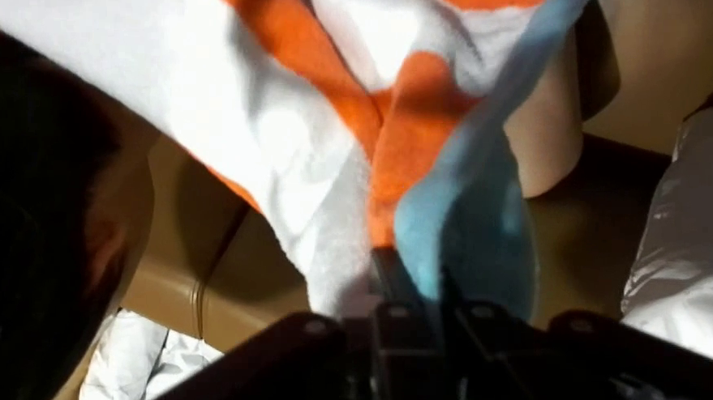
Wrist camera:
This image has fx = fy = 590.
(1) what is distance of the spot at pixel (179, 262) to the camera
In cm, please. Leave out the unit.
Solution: 80.4
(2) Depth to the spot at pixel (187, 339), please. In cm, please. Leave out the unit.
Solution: 121.2
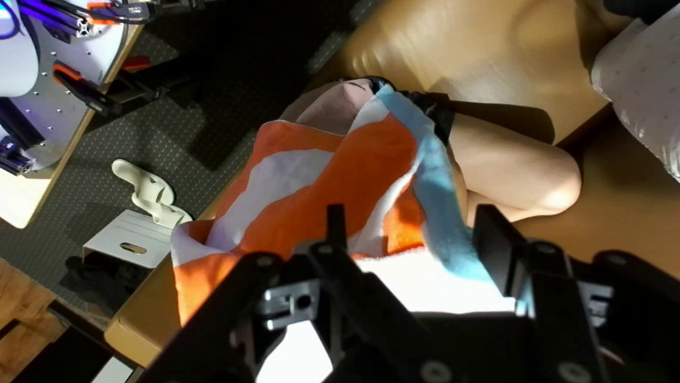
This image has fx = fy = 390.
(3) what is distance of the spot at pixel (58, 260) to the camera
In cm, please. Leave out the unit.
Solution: 190.7
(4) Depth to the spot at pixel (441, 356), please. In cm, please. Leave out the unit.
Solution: 7.3
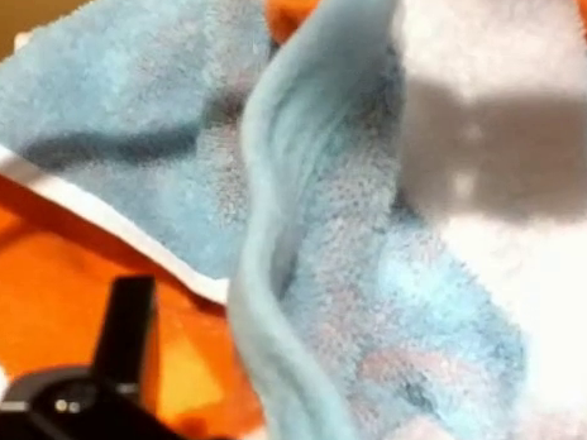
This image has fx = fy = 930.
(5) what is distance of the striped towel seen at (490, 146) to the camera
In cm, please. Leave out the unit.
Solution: 23.7
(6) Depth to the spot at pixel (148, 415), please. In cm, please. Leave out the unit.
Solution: 11.2
